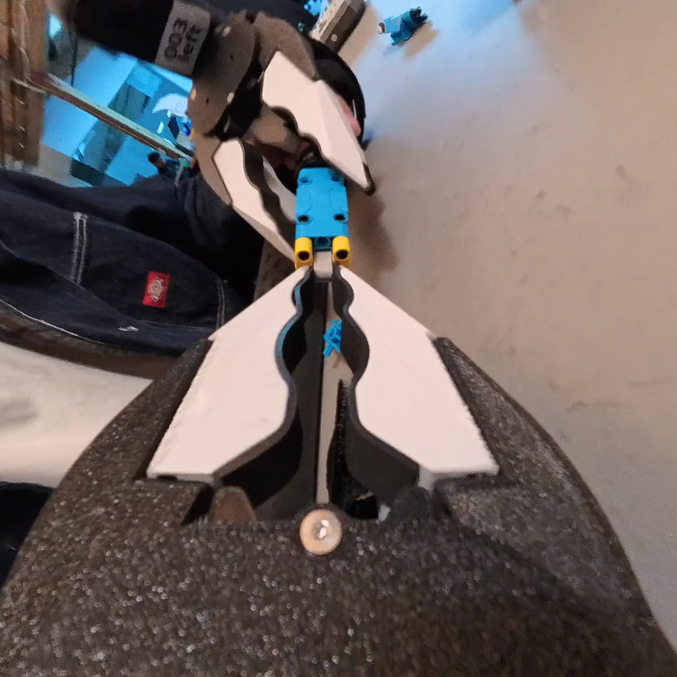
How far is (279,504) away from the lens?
193mm

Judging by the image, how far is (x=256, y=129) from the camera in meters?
0.217

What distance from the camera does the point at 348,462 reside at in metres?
0.079

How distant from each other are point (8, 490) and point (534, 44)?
0.427 metres

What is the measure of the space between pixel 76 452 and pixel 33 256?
0.182 metres

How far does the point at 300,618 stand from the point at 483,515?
32mm

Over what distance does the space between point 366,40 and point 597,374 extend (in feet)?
1.453

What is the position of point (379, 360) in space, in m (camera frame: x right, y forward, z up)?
(0.010, 0.089, -0.005)

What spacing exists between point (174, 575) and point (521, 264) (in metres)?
0.145

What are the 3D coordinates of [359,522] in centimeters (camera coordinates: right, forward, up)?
(0.3, 5.6, -2.7)

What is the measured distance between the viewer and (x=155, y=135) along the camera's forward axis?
15.040 feet

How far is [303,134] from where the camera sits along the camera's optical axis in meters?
0.175

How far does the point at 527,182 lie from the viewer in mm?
149

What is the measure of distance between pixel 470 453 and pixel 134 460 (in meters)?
0.062

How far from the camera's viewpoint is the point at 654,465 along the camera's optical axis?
9.5cm

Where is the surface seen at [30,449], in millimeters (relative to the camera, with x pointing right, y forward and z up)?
(-242, 279, -86)

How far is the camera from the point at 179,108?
329.8 cm

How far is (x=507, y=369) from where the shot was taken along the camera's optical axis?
0.133 metres
